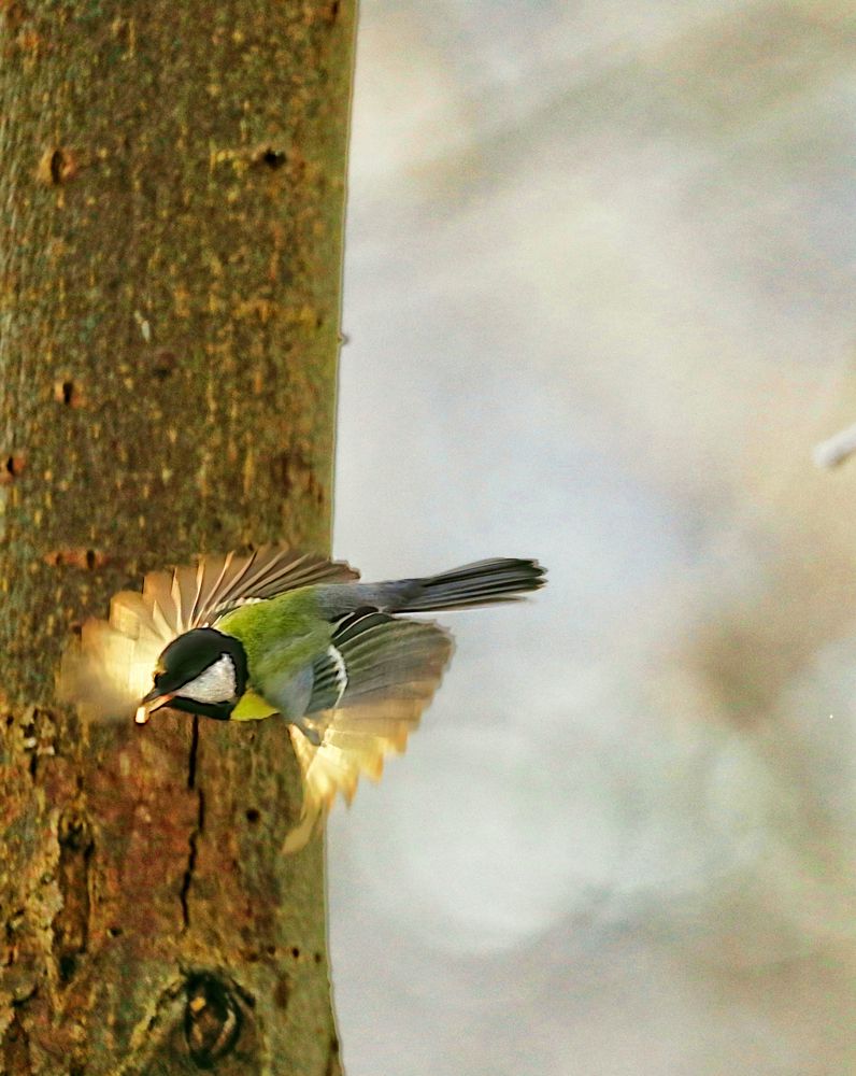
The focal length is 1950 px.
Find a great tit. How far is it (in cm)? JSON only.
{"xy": [283, 653], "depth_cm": 66.6}
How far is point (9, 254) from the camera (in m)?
0.61
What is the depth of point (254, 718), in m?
0.60
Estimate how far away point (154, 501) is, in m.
0.59
